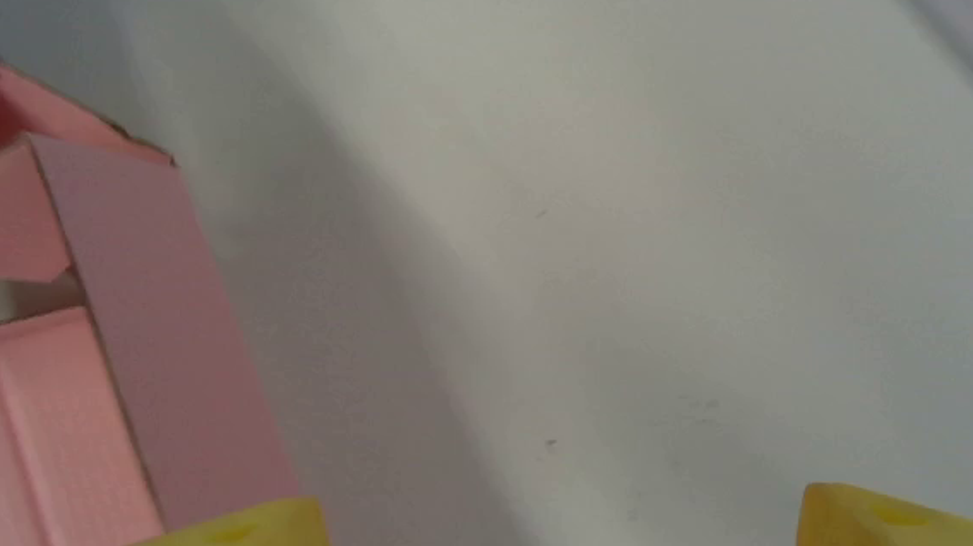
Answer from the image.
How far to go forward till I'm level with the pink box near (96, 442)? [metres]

0.101 m

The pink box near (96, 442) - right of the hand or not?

No

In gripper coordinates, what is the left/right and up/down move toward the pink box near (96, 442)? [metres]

0.151 m left, 0.077 m down

